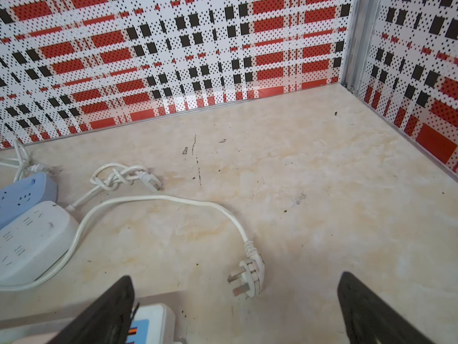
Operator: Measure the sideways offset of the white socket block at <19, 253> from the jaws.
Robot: Left: 26.4cm.
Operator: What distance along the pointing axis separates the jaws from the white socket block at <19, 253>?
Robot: 12.7cm.
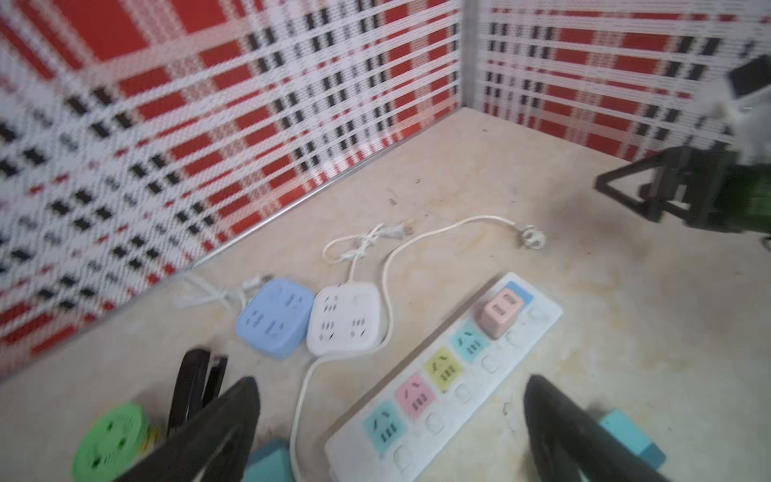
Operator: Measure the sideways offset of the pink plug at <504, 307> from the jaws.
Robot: Right: 12.5cm.
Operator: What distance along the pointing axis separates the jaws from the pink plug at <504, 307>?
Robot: 16.8cm.
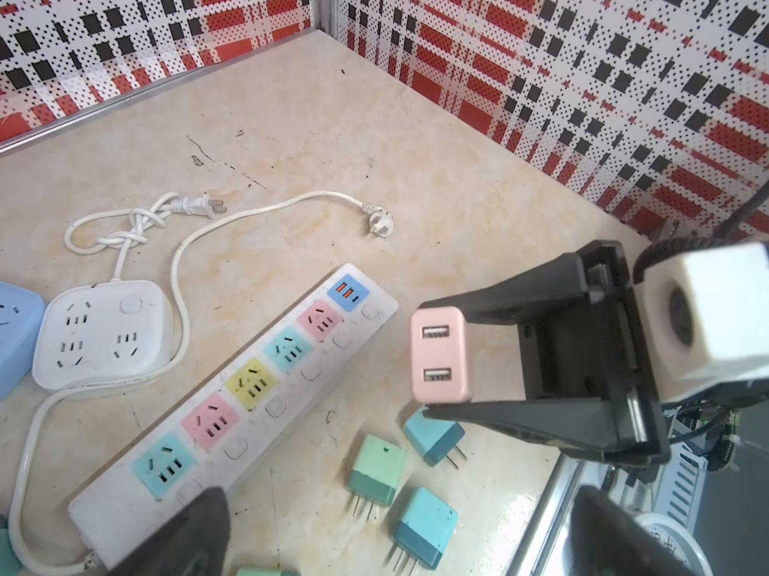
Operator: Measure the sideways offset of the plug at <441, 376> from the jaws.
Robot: Right: 2.0cm.
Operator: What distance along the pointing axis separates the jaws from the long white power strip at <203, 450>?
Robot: 15.4cm.
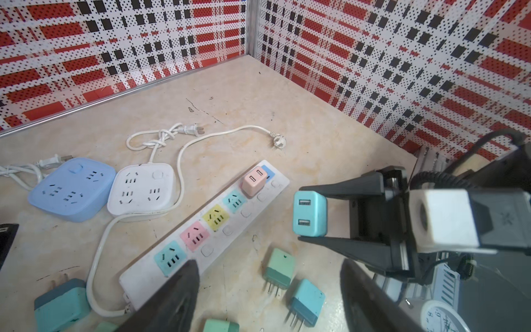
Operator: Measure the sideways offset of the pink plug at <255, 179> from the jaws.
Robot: Left: 2.1cm.
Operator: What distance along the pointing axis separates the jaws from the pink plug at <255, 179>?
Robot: 22.0cm.
